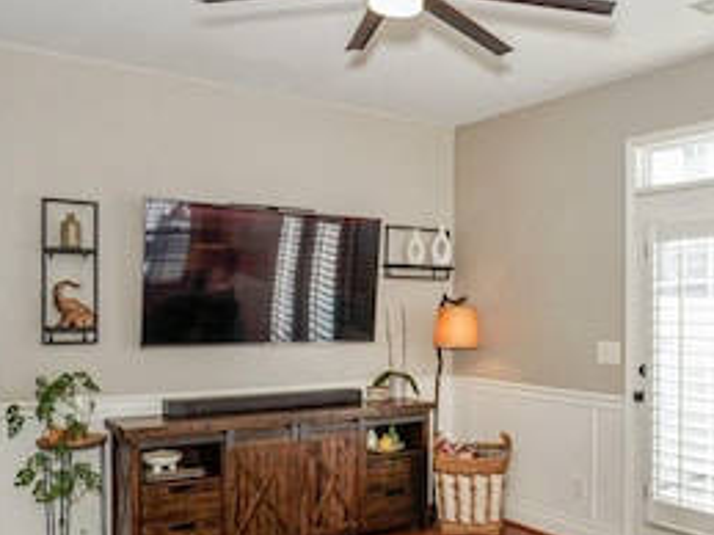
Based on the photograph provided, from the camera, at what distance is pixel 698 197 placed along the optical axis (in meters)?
3.89

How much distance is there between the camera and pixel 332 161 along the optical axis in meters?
5.52

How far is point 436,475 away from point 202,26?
281 centimetres

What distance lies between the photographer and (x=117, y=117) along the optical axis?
5.01 m

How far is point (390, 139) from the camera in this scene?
5.72 meters

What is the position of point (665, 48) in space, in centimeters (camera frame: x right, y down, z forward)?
(155, -111, 392)

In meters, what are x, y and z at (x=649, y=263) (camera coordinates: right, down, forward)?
(1.59, -0.04, 4.20)

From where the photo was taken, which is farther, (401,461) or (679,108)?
(401,461)

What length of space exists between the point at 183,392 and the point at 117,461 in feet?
1.78

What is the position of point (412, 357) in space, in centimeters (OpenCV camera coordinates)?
(41, 64, 573)

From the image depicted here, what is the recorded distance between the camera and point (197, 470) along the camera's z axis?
464 centimetres

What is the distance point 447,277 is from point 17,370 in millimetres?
2658

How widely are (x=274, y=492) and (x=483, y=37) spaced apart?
9.70ft

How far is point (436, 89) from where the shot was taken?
4986 mm

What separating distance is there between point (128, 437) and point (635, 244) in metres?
2.85

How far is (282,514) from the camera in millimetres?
4712

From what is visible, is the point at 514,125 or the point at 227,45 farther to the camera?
the point at 514,125

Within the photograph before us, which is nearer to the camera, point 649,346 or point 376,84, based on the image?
point 649,346

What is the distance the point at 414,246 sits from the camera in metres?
5.74

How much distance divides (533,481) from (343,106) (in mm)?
2729

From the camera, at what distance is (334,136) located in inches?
218
